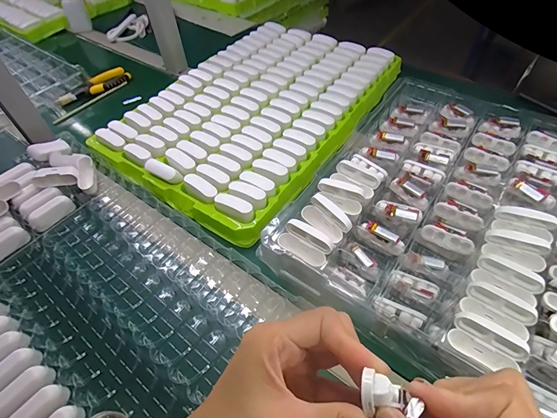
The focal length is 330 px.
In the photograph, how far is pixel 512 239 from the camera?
38.8cm

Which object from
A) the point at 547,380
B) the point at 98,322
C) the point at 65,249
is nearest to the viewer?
the point at 547,380

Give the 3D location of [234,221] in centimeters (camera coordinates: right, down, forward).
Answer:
(-6.5, 1.8, 48.0)

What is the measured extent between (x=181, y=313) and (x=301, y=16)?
1217 mm

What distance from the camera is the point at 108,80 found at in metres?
0.768

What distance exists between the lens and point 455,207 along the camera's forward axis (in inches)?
17.65

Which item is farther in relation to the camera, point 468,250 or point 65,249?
point 65,249

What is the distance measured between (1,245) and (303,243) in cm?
43.0

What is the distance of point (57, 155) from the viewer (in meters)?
0.566

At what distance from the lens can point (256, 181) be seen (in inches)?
20.36

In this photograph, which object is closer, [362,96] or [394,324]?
[394,324]

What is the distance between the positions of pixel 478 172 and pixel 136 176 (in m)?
0.531

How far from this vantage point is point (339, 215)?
413 millimetres

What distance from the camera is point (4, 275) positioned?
1.460 feet

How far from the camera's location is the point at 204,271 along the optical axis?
0.444 m

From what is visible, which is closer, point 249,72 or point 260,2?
point 249,72

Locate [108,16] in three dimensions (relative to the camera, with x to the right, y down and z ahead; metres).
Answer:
(-0.549, -0.622, 1.053)

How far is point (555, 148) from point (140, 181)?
667 mm

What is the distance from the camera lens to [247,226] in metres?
0.471

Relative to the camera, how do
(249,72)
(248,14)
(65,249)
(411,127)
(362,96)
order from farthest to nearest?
(248,14)
(249,72)
(362,96)
(411,127)
(65,249)

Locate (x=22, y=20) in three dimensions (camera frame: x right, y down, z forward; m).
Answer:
(-0.845, -0.622, 1.077)

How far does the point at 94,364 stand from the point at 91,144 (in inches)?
15.59

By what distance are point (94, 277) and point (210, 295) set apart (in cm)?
16.5
